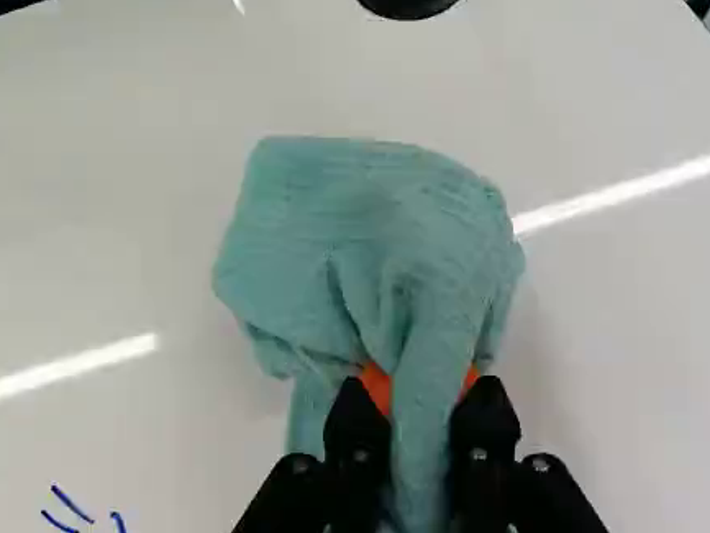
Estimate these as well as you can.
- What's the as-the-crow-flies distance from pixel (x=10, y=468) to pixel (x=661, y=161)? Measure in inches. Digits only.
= 16.2
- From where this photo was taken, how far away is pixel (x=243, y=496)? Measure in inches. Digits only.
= 7.7
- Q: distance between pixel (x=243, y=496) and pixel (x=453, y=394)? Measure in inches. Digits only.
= 5.4
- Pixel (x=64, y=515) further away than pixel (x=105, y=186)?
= Nope.
